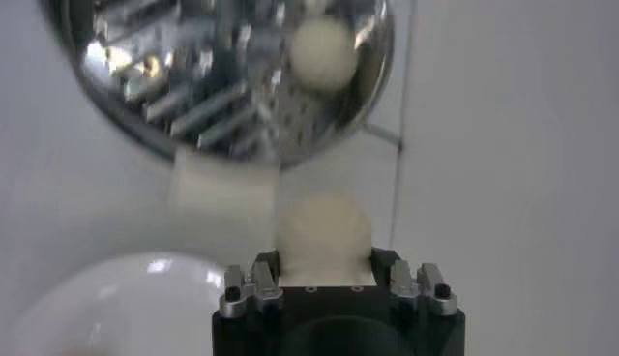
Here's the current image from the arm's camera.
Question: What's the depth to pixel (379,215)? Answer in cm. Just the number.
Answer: 55.0

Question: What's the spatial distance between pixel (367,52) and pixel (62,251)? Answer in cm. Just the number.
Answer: 41.4

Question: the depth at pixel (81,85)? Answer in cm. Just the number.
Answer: 26.1

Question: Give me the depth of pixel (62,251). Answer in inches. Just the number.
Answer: 14.7

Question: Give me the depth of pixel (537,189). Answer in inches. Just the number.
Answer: 27.4

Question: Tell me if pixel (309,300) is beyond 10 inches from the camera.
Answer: No.

